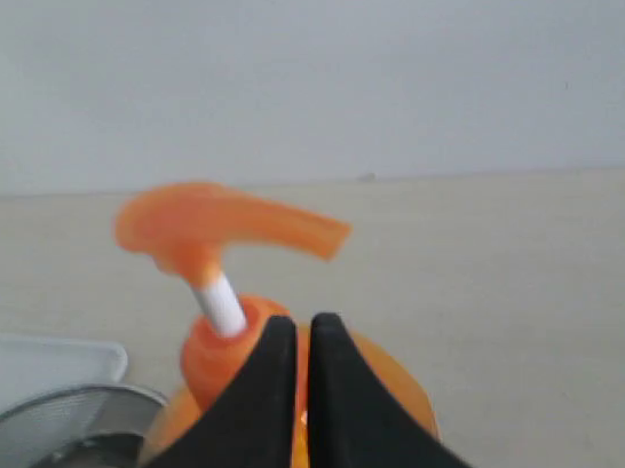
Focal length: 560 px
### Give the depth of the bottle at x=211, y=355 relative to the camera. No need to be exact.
roughly 0.16 metres

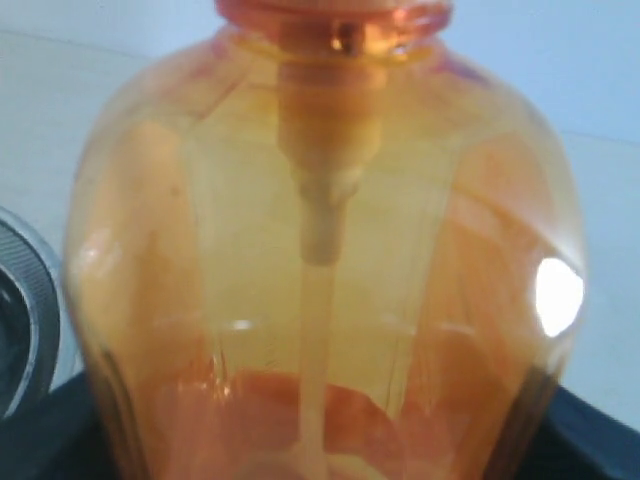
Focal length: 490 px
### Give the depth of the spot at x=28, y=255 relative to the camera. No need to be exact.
roughly 0.23 metres

